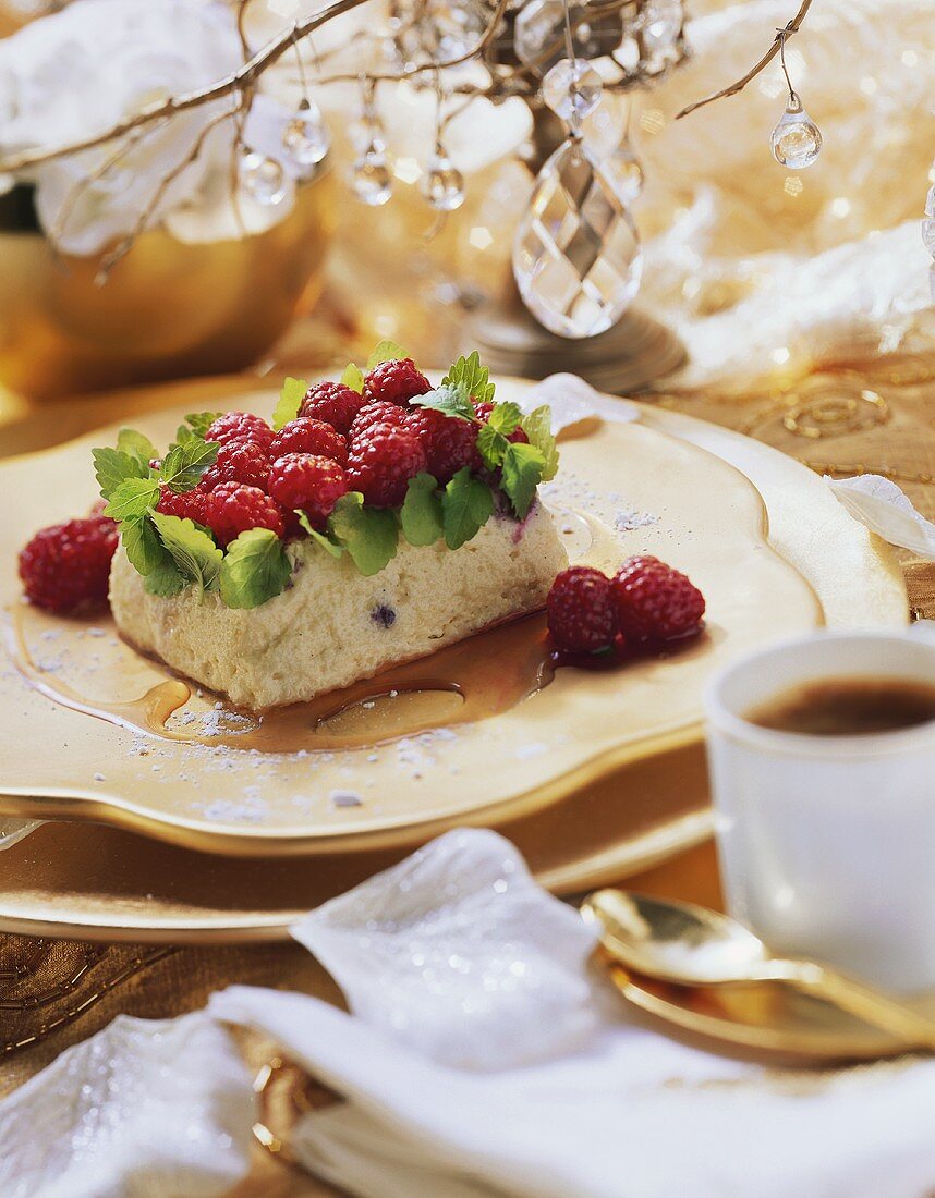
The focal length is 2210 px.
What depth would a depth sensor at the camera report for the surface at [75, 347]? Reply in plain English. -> Around 27.7 inches.
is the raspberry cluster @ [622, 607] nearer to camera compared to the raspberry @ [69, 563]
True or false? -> true
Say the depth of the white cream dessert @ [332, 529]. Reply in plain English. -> Looks like 19.8 inches.
